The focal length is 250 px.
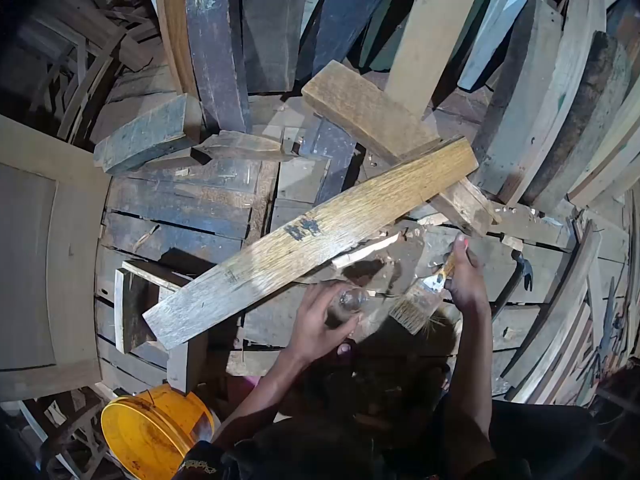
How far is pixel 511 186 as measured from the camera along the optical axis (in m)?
0.440

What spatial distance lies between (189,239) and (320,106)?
43.1 centimetres

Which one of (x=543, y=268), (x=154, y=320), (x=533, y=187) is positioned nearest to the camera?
(x=154, y=320)

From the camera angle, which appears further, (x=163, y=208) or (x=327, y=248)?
(x=163, y=208)

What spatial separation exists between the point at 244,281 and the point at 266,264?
0.046 m

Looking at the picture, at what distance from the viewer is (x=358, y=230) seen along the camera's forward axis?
40.4 cm

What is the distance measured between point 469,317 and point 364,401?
374 mm

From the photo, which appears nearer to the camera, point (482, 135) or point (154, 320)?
point (154, 320)

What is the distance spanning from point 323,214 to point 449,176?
25.9 centimetres

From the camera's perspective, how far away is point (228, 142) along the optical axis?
472mm

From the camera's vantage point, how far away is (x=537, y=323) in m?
0.513

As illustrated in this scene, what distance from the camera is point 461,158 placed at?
41.9 cm

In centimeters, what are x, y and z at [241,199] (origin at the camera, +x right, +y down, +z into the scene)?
(-18.5, -9.4, 55.4)

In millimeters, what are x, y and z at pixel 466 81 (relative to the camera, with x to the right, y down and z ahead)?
(387, -430, 470)

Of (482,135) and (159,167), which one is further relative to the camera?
(159,167)

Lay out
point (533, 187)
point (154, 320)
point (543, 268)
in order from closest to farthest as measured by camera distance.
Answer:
point (154, 320)
point (533, 187)
point (543, 268)

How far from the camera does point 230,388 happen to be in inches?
21.84

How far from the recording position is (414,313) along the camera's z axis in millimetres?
381

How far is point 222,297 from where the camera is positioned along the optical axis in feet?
1.245

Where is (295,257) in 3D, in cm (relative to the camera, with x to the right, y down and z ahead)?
(-3.9, 2.8, 39.2)

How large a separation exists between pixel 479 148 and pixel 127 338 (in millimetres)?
935

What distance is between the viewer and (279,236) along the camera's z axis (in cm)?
38.9

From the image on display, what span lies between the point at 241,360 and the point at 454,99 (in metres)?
0.892
